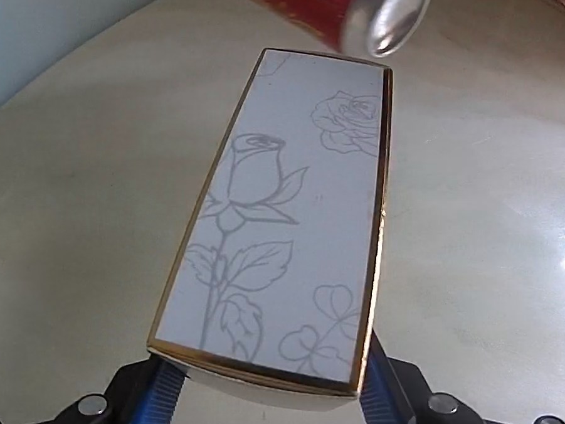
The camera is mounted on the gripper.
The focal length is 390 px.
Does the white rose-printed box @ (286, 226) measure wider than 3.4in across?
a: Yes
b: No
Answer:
b
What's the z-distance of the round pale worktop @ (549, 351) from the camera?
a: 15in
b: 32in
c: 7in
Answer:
c
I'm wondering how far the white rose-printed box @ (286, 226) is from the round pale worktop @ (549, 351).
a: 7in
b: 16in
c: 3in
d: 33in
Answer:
a
